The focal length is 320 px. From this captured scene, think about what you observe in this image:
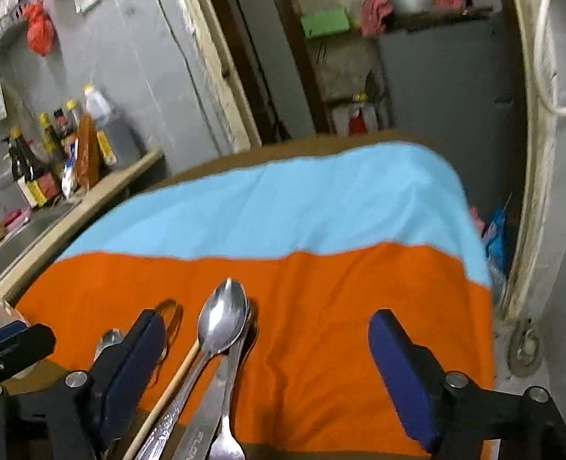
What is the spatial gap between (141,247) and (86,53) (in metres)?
0.705

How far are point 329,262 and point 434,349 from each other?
0.348ft

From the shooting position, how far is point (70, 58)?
672 millimetres

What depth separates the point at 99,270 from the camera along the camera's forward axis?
323mm

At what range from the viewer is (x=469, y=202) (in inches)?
40.32

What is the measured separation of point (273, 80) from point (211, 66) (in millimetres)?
1273

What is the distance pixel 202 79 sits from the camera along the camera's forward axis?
65.6cm

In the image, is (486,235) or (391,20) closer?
(486,235)

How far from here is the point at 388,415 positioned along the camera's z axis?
140 mm

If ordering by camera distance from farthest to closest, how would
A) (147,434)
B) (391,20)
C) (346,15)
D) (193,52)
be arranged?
1. (346,15)
2. (391,20)
3. (193,52)
4. (147,434)

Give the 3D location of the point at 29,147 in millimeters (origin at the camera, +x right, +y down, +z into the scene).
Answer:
(-728, -241, 687)

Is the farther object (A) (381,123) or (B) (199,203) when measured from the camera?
(A) (381,123)

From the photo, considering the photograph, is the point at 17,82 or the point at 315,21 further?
the point at 315,21

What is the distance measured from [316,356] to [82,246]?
373mm

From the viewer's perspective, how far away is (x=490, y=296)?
22.1cm

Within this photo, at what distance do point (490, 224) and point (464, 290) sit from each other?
99.5cm

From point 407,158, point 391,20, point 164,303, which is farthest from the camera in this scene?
point 391,20

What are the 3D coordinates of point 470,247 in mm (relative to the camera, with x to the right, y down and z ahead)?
(165, 15, 246)

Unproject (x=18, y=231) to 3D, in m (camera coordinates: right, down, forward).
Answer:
(-0.789, 0.003, 0.718)

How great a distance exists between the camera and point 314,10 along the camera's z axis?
5.108 feet

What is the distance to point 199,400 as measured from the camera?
17.4 cm

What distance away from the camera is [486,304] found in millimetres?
211

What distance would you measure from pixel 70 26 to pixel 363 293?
3.180ft
